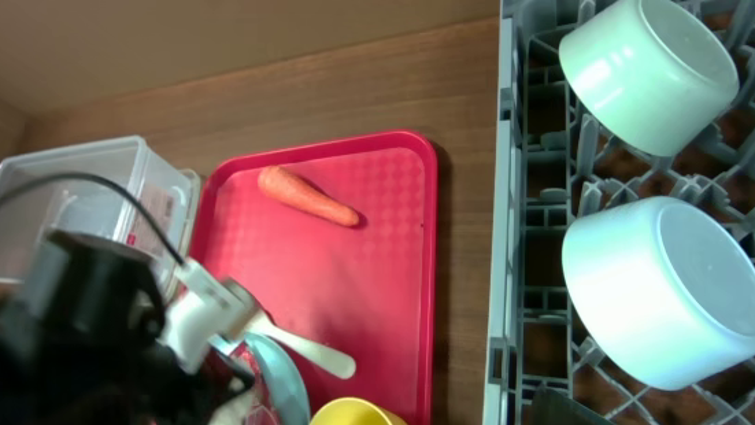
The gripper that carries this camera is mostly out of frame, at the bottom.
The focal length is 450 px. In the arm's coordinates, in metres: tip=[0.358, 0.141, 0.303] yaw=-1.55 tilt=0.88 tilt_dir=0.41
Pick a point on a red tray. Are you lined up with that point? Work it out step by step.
Red tray: at (339, 280)
Spot straight below the gripper: (485, 416)
Gap right in the picture ≈ -0.129 m
Gap up in the picture ≈ 0.130 m
Picture right, in the arm's axes = (cos(yaw), sin(yaw)) = (cos(-1.55), sin(-1.55)) = (0.021, -1.000)
Picture up, in the arm's axes = (-sin(yaw), cos(yaw)) = (1.000, 0.021)
Move = gap right × picture right + gap up × picture up = -0.129 × (0.021, -1.000) + 0.130 × (1.000, 0.021) = (0.127, 0.132) m
New position = tip + move = (0.358, 0.141) + (0.127, 0.132) = (0.485, 0.273) m
Length of the move = √(0.127² + 0.132²) = 0.183 m
Lined up (within 0.02 m)? 0.183 ≥ 0.02, so no
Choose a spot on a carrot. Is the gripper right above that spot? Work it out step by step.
Carrot: at (284, 187)
Spot straight below the gripper: (485, 416)
Gap right in the picture ≈ -0.180 m
Gap up in the picture ≈ 0.232 m
Picture right, in the arm's axes = (cos(yaw), sin(yaw)) = (cos(-1.55), sin(-1.55)) = (0.021, -1.000)
Picture up, in the arm's axes = (-sin(yaw), cos(yaw)) = (1.000, 0.021)
Move = gap right × picture right + gap up × picture up = -0.180 × (0.021, -1.000) + 0.232 × (1.000, 0.021) = (0.228, 0.185) m
New position = tip + move = (0.358, 0.141) + (0.228, 0.185) = (0.586, 0.326) m
Length of the move = √(0.228² + 0.185²) = 0.294 m
Lined up (within 0.02 m)? 0.294 ≥ 0.02, so no
